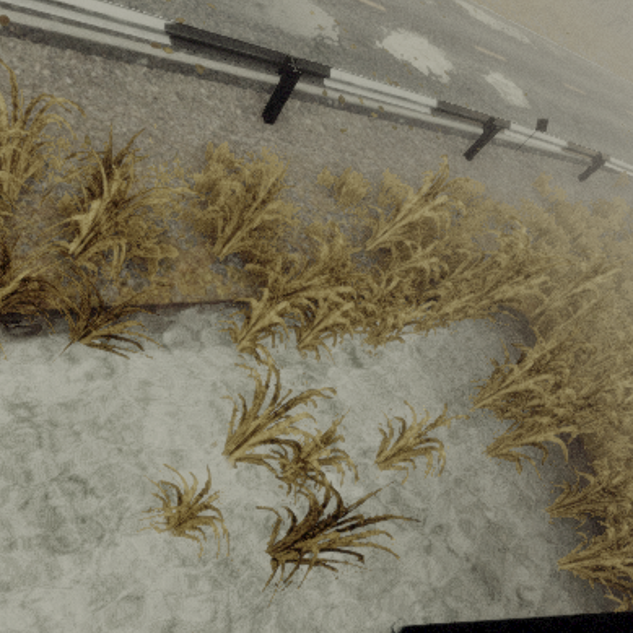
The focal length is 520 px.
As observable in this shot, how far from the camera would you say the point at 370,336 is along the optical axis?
6.70 metres

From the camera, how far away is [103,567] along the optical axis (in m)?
4.19

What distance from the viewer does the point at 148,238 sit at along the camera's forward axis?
210 inches

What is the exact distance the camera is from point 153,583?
4.30m

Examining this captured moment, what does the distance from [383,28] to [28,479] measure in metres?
11.5

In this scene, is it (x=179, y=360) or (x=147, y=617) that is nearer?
(x=147, y=617)

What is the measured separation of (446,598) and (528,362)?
295cm

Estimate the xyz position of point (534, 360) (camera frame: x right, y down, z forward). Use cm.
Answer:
(279, 57, 658)

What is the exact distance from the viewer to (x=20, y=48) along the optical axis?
614 cm

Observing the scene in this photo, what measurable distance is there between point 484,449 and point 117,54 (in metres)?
7.10

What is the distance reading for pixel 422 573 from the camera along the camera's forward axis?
551 centimetres

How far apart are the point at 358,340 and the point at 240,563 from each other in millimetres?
3185

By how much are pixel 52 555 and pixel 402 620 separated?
3309 millimetres

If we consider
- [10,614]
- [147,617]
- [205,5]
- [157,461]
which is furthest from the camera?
[205,5]

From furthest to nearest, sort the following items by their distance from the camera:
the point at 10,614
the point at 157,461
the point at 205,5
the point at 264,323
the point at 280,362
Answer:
the point at 205,5 > the point at 280,362 > the point at 264,323 > the point at 157,461 > the point at 10,614

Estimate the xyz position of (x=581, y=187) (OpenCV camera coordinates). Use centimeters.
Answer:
(709, -341, 1382)

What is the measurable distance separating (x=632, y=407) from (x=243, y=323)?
5.60 metres

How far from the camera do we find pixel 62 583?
4.01 m

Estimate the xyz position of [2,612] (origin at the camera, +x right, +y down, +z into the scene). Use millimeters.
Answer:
(-2252, 2132, 3756)

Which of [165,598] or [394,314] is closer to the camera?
[165,598]

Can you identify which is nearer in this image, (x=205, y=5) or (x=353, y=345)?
(x=353, y=345)

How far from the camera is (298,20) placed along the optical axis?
9795 millimetres

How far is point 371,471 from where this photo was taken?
19.4 feet
